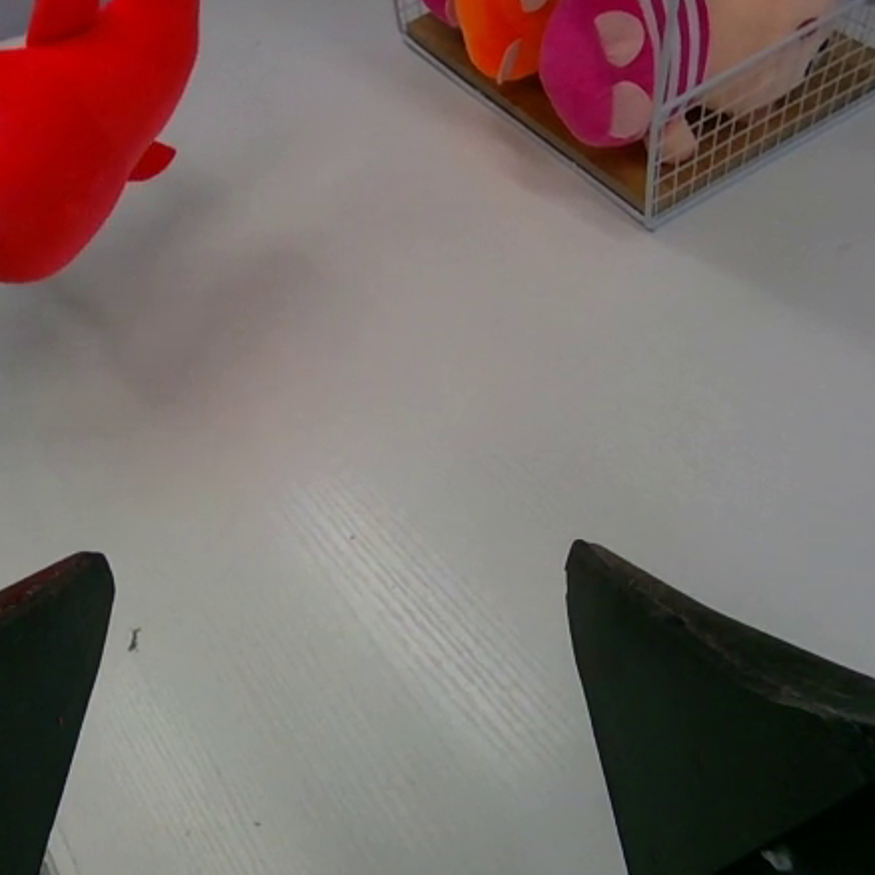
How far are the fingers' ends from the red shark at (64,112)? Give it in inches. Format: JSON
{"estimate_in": 13.1}
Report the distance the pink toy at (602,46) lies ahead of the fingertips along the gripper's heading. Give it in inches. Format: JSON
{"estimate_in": 13.9}
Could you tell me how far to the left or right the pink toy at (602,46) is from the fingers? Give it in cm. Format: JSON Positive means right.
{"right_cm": 13.3}
